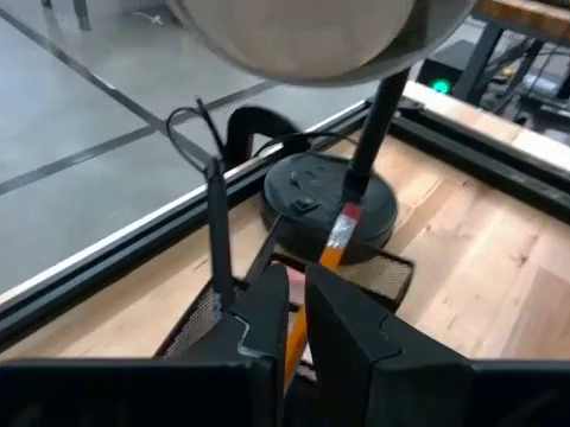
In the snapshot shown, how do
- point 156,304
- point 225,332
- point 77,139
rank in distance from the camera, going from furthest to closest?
point 77,139
point 156,304
point 225,332

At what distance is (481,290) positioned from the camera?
33.0 cm

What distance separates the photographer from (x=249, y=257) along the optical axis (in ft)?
1.054

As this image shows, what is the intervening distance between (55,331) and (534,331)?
0.355 metres

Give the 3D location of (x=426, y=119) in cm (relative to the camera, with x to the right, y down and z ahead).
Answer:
(18.5, -12.4, 51.2)

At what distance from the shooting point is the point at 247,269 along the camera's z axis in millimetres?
312

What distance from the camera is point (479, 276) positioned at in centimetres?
34.1

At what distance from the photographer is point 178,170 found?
70.54 inches

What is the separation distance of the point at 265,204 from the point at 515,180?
28.6 centimetres

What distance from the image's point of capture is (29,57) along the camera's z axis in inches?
96.11

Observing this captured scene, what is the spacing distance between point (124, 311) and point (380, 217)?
22.0 centimetres

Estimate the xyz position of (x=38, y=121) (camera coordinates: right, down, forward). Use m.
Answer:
(-1.282, -0.479, 1.933)

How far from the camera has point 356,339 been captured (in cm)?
6.5

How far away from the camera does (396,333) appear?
67mm

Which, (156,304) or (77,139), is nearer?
(156,304)

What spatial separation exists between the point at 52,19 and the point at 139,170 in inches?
84.68

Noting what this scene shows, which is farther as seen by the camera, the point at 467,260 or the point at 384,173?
the point at 384,173

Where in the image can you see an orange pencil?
(333, 241)
